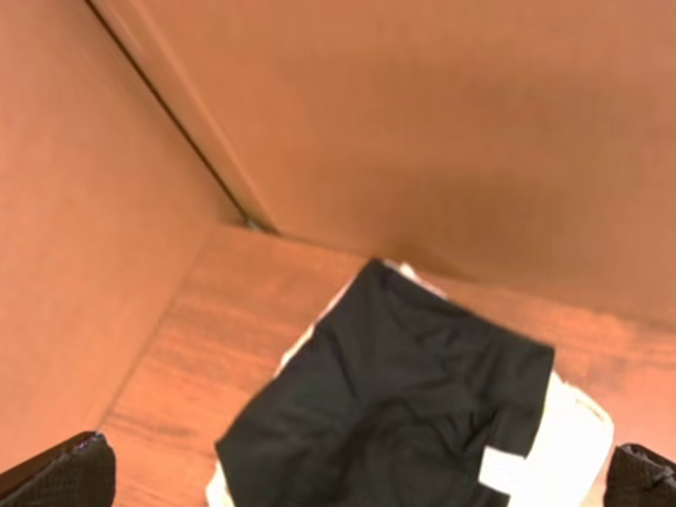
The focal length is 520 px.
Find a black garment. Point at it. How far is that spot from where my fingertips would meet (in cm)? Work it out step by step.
Where the fingertips would meet: pixel (358, 461), depth ~ 9.5 cm
Black garment: pixel (410, 388), depth ~ 42.8 cm
Forward = object depth - fingertip depth = 42.8 - 9.5 = 33.3 cm
Right of the fingertips ~ 3.9 cm
Down from the fingertips ~ 5.7 cm
Distance = sqrt(forward**2 + right**2 + down**2) = sqrt(33.3**2 + 3.9**2 + 5.7**2) = 34.0 cm
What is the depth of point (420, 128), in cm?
38.0
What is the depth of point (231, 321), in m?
0.60
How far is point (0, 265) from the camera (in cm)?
41.1
